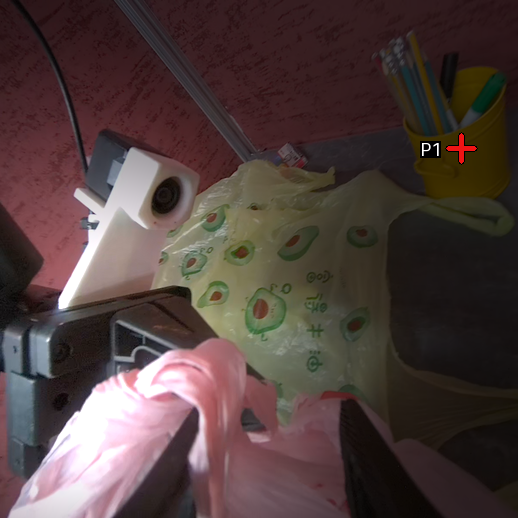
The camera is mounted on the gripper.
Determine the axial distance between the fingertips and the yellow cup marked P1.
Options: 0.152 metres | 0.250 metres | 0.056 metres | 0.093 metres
0.250 metres
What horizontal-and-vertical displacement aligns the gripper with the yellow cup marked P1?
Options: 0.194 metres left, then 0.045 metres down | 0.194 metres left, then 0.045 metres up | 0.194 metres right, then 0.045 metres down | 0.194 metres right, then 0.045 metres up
0.194 metres right, then 0.045 metres up
